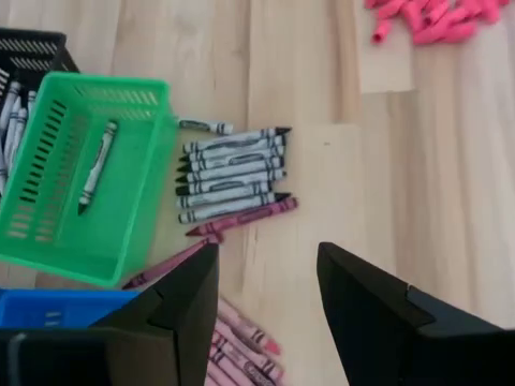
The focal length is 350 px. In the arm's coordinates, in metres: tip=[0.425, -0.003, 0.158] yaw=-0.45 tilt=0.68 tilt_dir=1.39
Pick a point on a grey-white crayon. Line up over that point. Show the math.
Grey-white crayon: at (188, 202)
Going straight down, the gripper lands at: (296, 281)
Error right in the image ≈ -0.085 m
Error up in the image ≈ 0.062 m
Image right, in the arm's axes = (cos(yaw), sin(yaw)) = (cos(-0.45), sin(-0.45)) = (0.900, -0.435)
Image up, in the arm's axes = (-sin(yaw), cos(yaw)) = (0.435, 0.900)
Move = error right × image right + error up × image up = -0.085 × (0.900, -0.435) + 0.062 × (0.435, 0.900) = (-0.050, 0.093) m
New position = tip + move = (0.425, -0.003) + (-0.050, 0.093) = (0.375, 0.090) m
Length of the move = √((-0.050)² + 0.093²) = 0.106 m
Lined up to begin with (within 0.02 m)? 0.106 ≥ 0.02, so no
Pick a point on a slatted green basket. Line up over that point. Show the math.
Slatted green basket: at (87, 247)
Going straight down, the gripper lands at: (296, 281)
Error right in the image ≈ -0.174 m
Error up in the image ≈ 0.029 m
Image right, in the arm's axes = (cos(yaw), sin(yaw)) = (cos(-0.45), sin(-0.45)) = (0.900, -0.435)
Image up, in the arm's axes = (-sin(yaw), cos(yaw)) = (0.435, 0.900)
Move = error right × image right + error up × image up = -0.174 × (0.900, -0.435) + 0.029 × (0.435, 0.900) = (-0.144, 0.102) m
New position = tip + move = (0.425, -0.003) + (-0.144, 0.102) = (0.281, 0.099) m
Length of the move = √((-0.144)² + 0.102²) = 0.176 m
Lined up to begin with (within 0.02 m)? 0.176 ≥ 0.02, so no
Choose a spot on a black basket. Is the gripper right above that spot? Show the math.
Black basket: at (1, 55)
Going straight down, the gripper lands at: (296, 281)
Error right in the image ≈ -0.271 m
Error up in the image ≈ 0.212 m
Image right, in the arm's axes = (cos(yaw), sin(yaw)) = (cos(-0.45), sin(-0.45)) = (0.900, -0.435)
Image up, in the arm's axes = (-sin(yaw), cos(yaw)) = (0.435, 0.900)
Move = error right × image right + error up × image up = -0.271 × (0.900, -0.435) + 0.212 × (0.435, 0.900) = (-0.152, 0.309) m
New position = tip + move = (0.425, -0.003) + (-0.152, 0.309) = (0.273, 0.306) m
Length of the move = √((-0.152)² + 0.309²) = 0.344 m
Lined up (within 0.02 m)? 0.344 ≥ 0.02, so no
